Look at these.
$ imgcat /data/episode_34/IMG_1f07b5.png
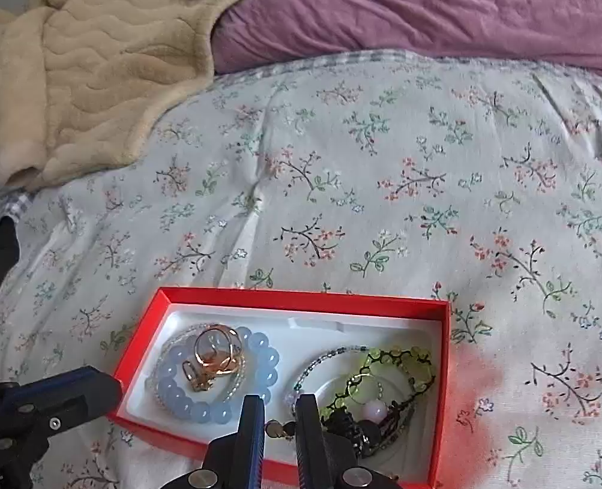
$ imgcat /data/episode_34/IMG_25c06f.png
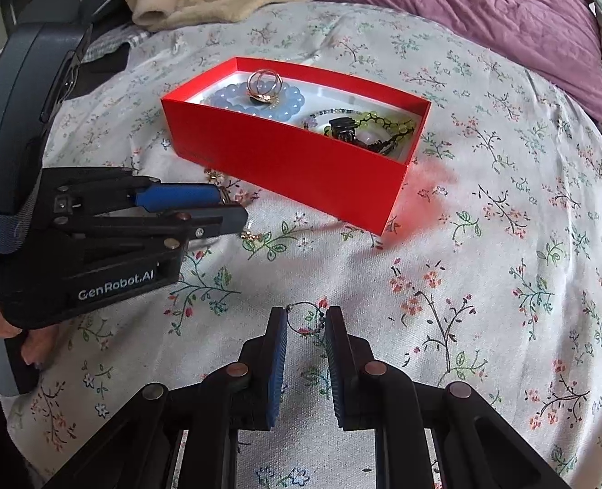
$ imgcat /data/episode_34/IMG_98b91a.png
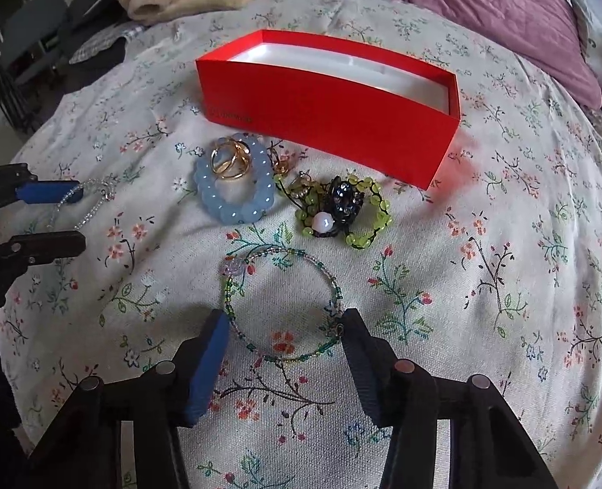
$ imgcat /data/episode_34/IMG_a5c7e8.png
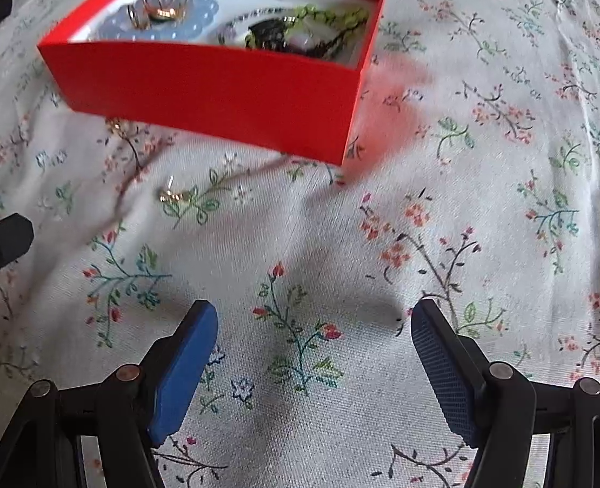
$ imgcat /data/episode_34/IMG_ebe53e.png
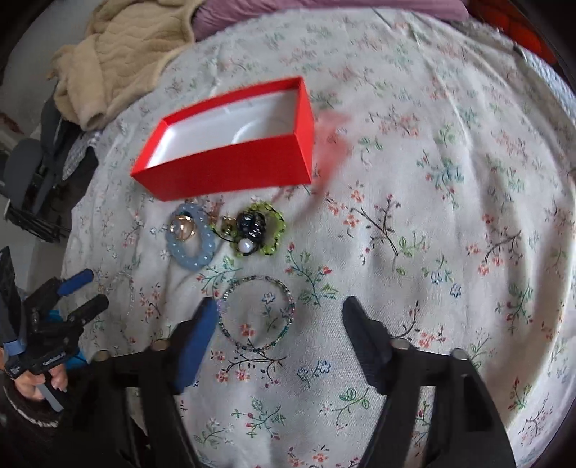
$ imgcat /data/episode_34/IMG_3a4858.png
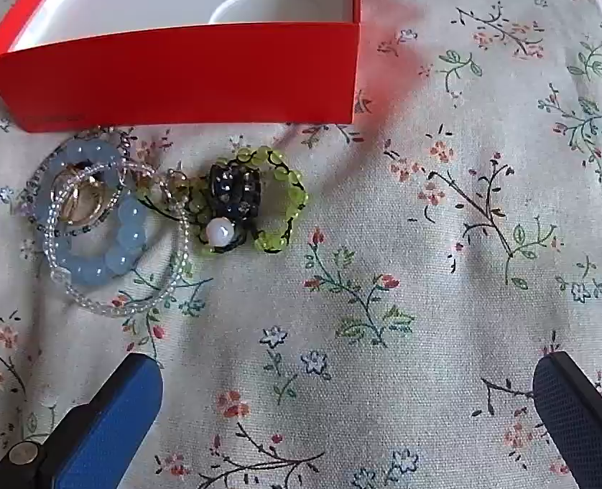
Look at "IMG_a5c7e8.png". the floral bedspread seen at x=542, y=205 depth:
14.1 centimetres
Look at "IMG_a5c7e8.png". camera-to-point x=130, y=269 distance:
13.6 centimetres
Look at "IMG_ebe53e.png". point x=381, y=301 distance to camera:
13.2 centimetres
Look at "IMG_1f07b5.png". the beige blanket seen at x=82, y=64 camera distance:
62.2 centimetres
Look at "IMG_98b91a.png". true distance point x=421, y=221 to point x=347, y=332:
8.3 centimetres
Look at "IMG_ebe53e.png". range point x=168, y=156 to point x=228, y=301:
16.9 centimetres
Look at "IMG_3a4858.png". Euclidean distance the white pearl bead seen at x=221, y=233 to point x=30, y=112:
12.6 centimetres
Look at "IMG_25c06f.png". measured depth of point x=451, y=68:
28.3 centimetres
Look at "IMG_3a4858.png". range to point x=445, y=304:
15.8 centimetres
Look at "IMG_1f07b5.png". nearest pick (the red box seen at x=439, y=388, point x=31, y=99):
The red box seen at x=439, y=388
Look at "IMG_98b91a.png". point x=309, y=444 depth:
9.0 centimetres
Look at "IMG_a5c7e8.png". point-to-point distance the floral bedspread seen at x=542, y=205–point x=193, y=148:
18.4 centimetres
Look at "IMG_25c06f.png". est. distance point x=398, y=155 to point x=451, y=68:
27.1 centimetres
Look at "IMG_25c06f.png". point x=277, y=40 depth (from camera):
35.3 centimetres
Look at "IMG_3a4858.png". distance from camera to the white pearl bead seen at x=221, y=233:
17.6 centimetres
